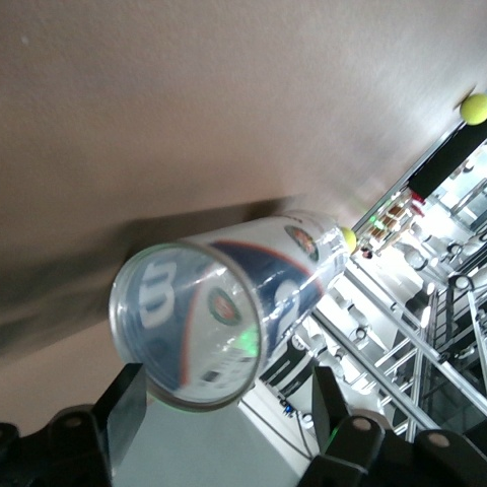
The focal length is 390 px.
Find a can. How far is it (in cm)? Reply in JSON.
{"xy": [204, 304], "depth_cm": 18.7}
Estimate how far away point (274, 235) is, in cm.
19.5
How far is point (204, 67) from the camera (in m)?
0.110
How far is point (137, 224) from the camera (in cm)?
15.0
